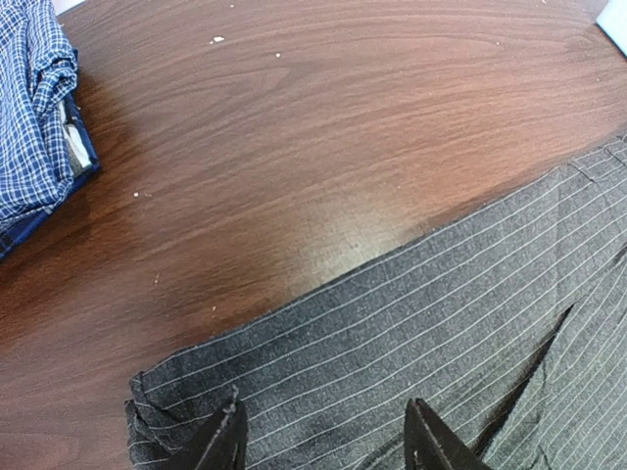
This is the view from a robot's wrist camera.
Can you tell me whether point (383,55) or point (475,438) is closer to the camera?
point (475,438)
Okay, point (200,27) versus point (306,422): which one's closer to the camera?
point (306,422)
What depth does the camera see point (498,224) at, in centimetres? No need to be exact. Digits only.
18
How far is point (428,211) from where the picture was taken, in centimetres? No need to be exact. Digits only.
20
